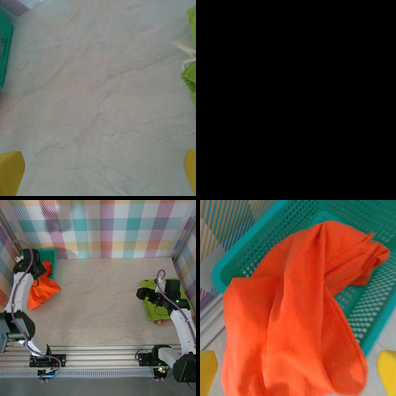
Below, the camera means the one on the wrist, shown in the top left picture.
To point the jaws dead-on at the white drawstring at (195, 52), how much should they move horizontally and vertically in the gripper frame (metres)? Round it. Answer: 0.12 to the right, then 0.03 up
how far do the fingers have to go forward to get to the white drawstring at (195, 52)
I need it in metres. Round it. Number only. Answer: 0.14
